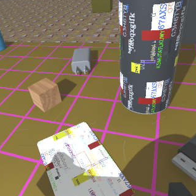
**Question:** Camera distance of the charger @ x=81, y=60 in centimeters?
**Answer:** 27.5

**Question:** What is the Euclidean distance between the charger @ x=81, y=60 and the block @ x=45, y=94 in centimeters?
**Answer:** 8.8

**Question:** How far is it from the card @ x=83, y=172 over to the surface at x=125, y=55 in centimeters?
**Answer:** 10.6

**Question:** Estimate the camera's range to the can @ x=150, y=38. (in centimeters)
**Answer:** 15.1

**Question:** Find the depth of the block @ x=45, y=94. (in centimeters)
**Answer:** 21.2

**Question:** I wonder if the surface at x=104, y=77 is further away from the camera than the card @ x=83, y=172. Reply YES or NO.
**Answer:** YES

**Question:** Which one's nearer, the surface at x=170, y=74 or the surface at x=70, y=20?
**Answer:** surface at x=170, y=74

